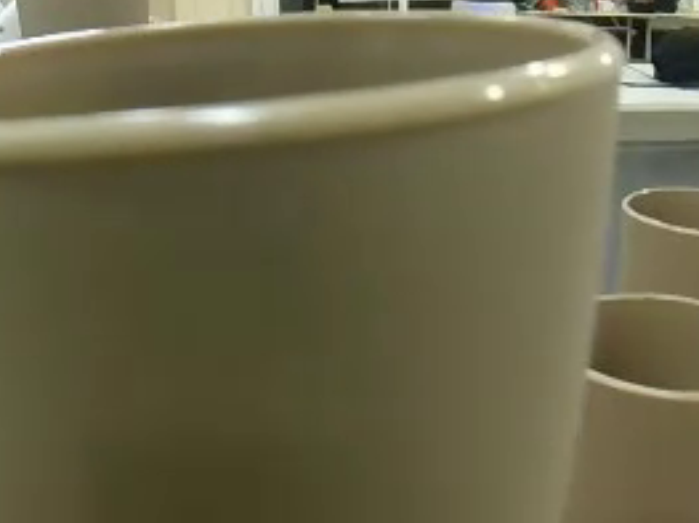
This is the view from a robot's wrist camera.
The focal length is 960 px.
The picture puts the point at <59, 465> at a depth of 65 mm.
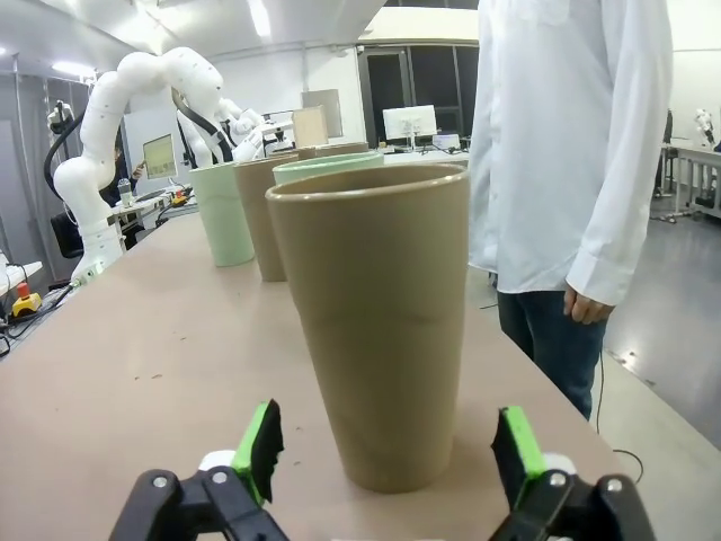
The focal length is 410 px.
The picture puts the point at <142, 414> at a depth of 279 mm.
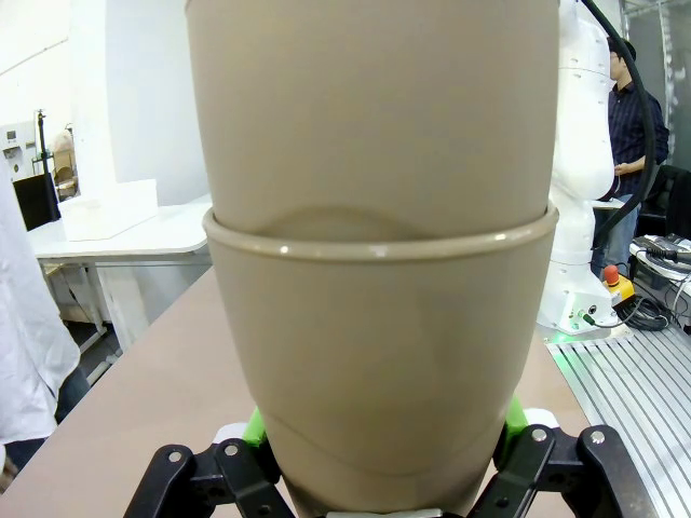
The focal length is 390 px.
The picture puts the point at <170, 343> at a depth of 536 mm.
